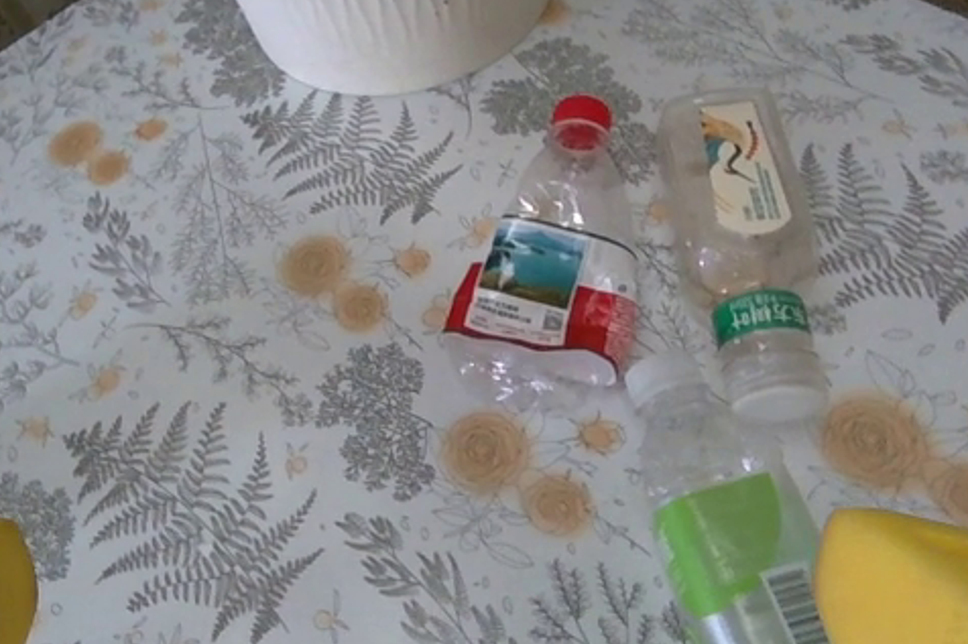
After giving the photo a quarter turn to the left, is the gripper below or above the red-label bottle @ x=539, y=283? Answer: below
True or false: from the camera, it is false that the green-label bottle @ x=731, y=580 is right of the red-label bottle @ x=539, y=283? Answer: false
